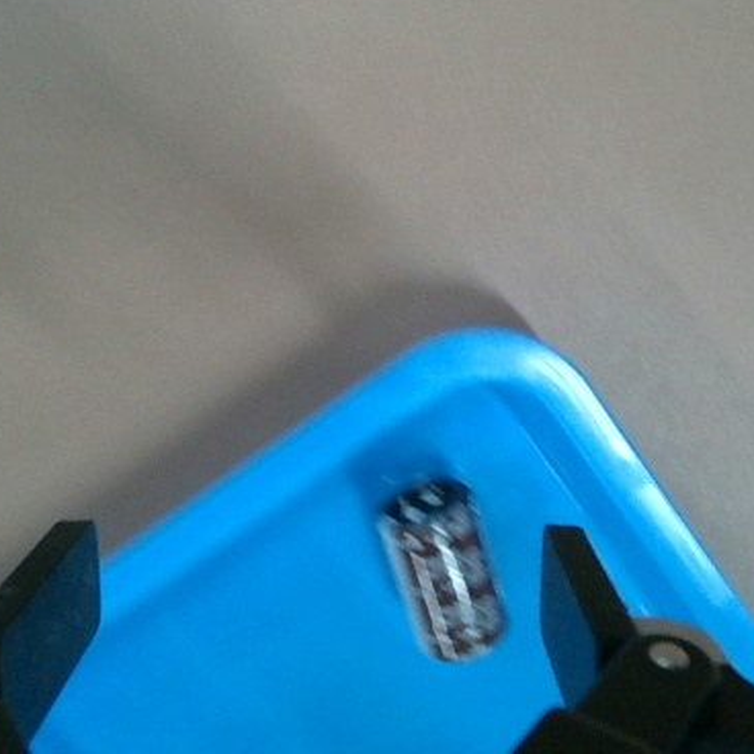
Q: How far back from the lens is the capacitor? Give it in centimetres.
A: 23.1cm, roughly.
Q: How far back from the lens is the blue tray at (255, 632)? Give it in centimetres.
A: 26.5cm, roughly.
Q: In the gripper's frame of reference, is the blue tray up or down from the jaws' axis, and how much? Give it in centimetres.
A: That's 6.7cm down, gripper frame.
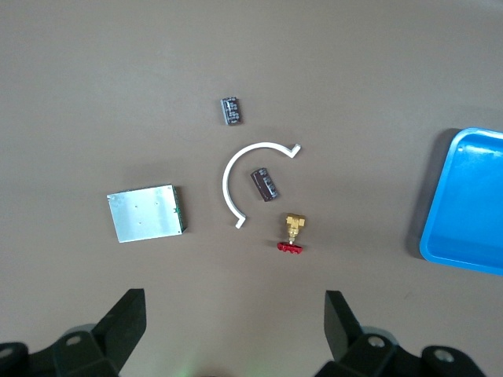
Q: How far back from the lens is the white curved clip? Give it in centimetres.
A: 57.2cm, roughly.
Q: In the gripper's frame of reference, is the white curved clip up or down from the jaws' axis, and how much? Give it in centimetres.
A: That's 9.9cm up, gripper frame.
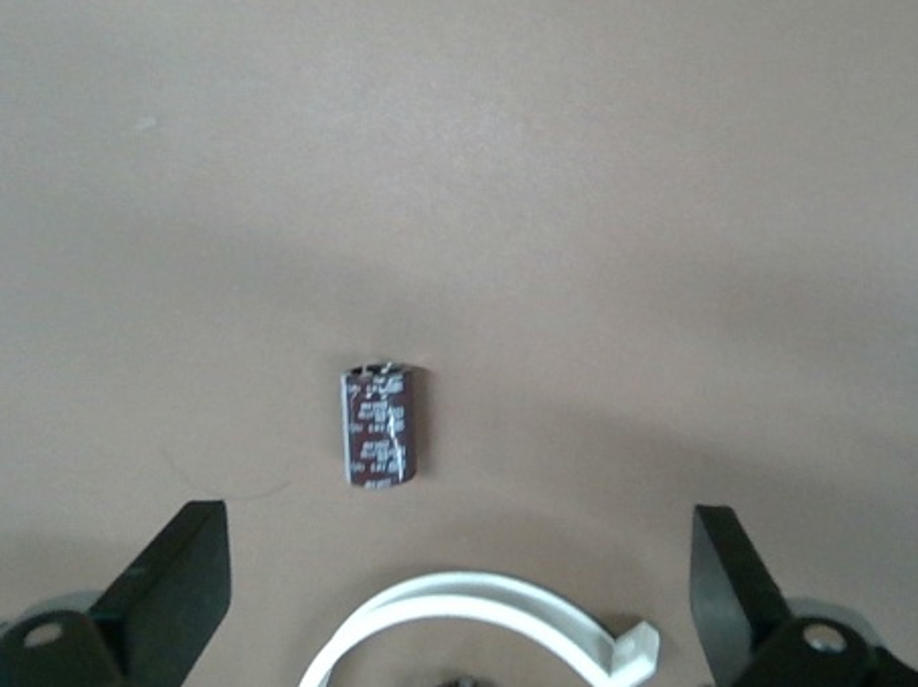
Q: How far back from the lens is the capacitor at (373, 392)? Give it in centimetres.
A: 32.0cm, roughly.
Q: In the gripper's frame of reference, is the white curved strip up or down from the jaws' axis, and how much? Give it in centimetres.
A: That's 12.0cm down, gripper frame.
